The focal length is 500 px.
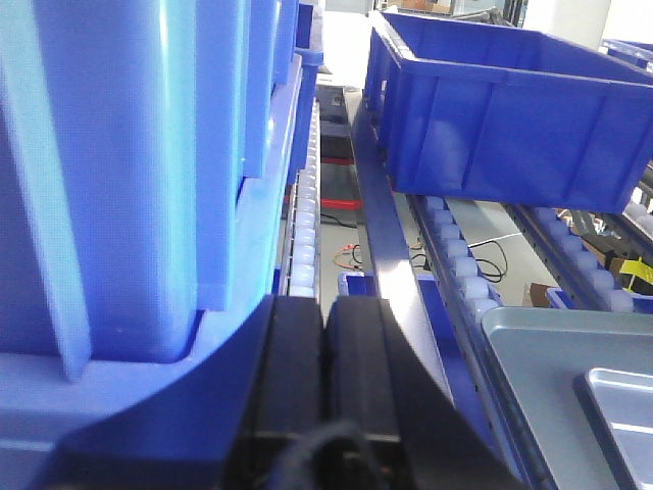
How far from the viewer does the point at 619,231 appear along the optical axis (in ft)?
2.173

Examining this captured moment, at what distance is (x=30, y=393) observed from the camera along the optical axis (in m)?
0.146

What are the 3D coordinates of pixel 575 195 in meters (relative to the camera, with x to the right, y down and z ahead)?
(0.351, -0.032, 0.665)

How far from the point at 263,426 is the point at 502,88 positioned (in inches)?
23.22

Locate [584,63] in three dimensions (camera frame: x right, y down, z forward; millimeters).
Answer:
(444, -252, 816)

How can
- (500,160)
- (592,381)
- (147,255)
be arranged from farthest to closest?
(500,160) > (592,381) > (147,255)

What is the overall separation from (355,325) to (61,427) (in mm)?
100

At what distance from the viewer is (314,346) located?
0.095m

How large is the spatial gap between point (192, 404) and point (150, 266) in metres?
0.083

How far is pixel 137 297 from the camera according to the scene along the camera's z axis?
0.504 feet

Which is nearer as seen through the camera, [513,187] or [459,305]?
[459,305]

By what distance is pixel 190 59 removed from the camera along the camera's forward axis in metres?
0.151

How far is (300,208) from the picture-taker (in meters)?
0.624

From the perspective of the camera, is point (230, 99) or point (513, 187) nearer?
point (230, 99)

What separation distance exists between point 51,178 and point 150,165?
24 millimetres

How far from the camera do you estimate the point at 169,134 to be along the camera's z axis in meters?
0.138

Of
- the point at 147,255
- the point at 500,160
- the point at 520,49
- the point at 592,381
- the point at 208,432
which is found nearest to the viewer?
the point at 208,432

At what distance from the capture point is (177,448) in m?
0.060

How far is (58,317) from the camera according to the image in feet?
0.460

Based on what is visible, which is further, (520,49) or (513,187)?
(520,49)

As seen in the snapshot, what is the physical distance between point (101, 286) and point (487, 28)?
39.73 inches

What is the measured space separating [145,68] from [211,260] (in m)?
0.074

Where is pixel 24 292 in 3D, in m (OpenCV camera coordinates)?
(-0.081, 0.021, 0.144)
